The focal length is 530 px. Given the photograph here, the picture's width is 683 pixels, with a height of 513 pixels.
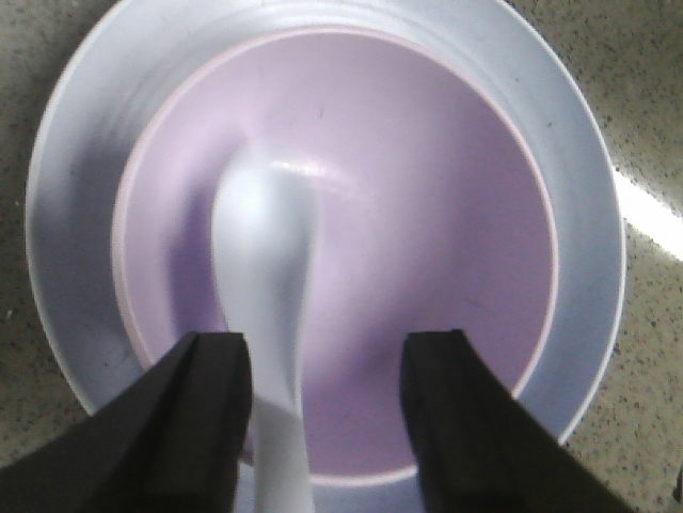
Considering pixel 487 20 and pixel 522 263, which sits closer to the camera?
pixel 522 263

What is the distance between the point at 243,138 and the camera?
19.3 cm

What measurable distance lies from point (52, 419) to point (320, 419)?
95 millimetres

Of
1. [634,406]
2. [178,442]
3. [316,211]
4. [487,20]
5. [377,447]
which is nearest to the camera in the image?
[178,442]

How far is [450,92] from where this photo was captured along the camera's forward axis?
0.181 metres

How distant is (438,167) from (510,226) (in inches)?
1.38

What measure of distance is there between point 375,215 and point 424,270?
0.030 m

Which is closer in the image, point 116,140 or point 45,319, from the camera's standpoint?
point 45,319

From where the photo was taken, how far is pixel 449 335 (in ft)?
0.353

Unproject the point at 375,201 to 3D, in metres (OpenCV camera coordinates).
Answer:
(0.019, -0.013, 0.213)

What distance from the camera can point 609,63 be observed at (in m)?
0.289

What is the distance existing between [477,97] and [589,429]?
167 mm

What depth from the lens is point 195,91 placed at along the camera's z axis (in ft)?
0.530

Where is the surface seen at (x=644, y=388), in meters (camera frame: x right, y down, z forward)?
(0.153, 0.075, 0.257)

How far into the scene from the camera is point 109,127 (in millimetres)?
182

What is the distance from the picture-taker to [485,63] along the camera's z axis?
237mm

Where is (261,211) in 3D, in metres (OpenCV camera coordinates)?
(-0.025, -0.009, 0.199)

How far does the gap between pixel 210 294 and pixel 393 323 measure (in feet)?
0.227

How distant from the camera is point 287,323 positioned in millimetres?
178

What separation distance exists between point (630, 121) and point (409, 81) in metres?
0.169

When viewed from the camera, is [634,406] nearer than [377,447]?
No

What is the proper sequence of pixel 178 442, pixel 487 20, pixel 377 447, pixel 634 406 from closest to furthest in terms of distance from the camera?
1. pixel 178 442
2. pixel 377 447
3. pixel 487 20
4. pixel 634 406

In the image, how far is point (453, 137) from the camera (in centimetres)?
19.0
